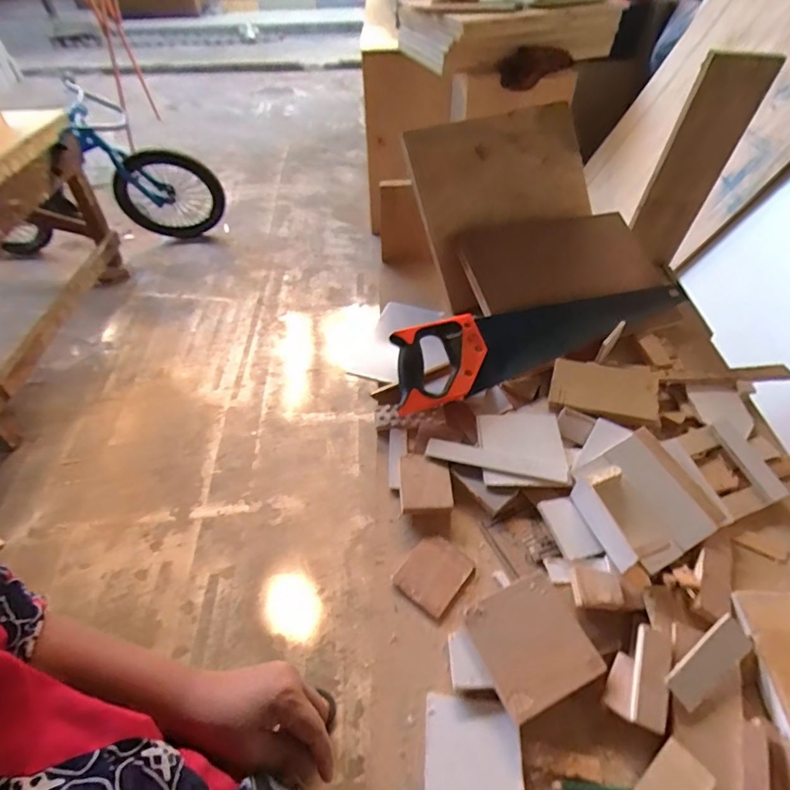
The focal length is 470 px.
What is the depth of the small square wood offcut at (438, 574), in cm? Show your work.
Edge pixels: (453, 544), (413, 603)
True span ≈ 7.9 cm
Span in pixels = √((453 − 413)² + (603 − 544)²) = 71 px
Depth = focal length × true span ÷ span in pixels = 470 × 7.9 ÷ 71 = 52.3 cm
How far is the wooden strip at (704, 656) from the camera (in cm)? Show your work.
Edge pixels: (742, 627), (675, 698)
True span ≈ 9.0 cm
Span in pixels = √((742 − 675)² + (698 − 627)²) = 98 px
Depth = focal length × true span ÷ span in pixels = 470 × 9.0 ÷ 98 = 43.2 cm
